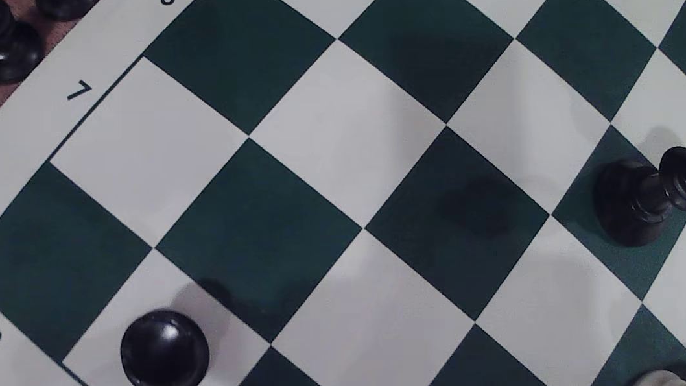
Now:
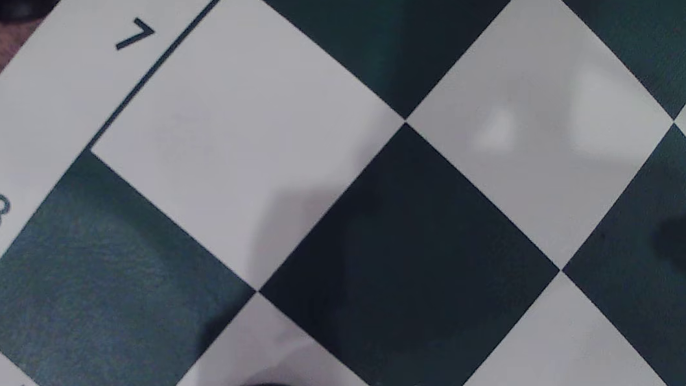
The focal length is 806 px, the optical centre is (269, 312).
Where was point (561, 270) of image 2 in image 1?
[363, 228]
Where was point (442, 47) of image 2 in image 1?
[275, 90]
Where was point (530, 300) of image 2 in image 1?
[341, 249]
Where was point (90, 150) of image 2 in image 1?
[49, 161]
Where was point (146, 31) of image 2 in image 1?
[86, 88]
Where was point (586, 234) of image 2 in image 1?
[381, 203]
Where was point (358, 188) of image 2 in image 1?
[219, 182]
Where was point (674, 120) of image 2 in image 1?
[446, 124]
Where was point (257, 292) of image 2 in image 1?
[153, 248]
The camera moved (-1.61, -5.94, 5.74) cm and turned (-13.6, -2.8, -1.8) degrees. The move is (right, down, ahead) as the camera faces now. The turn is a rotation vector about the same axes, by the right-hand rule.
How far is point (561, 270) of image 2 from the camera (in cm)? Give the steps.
In image 1: (363, 228)
Lens distortion: too large to triangulate
Depth by eye ≈ 13.3 cm
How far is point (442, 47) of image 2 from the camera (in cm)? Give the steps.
In image 1: (275, 90)
Lens distortion: too large to triangulate
Depth by eye ≈ 12.8 cm
